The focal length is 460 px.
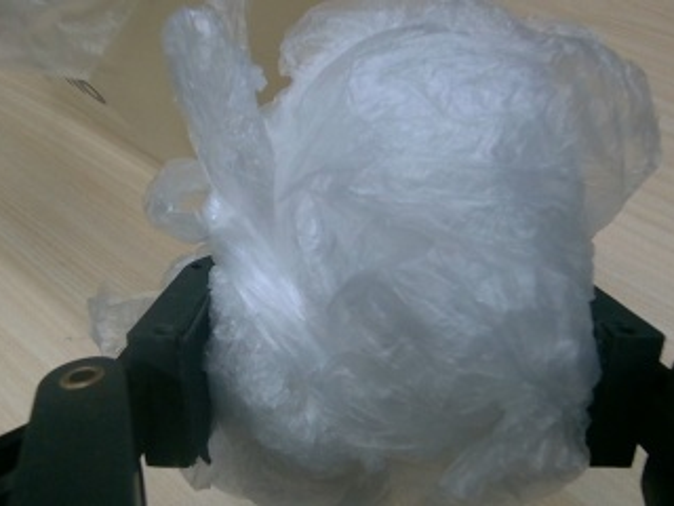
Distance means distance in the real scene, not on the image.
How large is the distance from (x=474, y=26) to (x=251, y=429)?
0.271 feet

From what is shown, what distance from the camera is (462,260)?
6.9 cm

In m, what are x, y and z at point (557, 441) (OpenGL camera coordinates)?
(0.034, -0.029, -0.070)

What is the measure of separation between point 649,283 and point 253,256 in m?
0.180

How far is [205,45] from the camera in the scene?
8.4 centimetres

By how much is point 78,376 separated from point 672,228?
0.742 ft

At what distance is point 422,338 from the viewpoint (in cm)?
6.6

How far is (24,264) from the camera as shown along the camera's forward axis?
21.7cm

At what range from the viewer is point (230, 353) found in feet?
0.247

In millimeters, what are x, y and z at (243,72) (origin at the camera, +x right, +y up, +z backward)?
(-18, 34, -85)

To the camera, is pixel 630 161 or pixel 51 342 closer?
pixel 630 161

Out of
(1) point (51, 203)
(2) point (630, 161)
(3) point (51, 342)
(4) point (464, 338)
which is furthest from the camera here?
(1) point (51, 203)

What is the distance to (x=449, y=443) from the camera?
0.070 m

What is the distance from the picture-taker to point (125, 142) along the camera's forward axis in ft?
0.791

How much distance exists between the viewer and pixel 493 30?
86 millimetres

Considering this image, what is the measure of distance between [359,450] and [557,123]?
0.204 ft

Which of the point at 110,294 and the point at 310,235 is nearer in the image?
the point at 310,235

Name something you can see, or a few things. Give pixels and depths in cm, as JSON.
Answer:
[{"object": "plastic wad", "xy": [413, 262], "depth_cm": 6.9}]
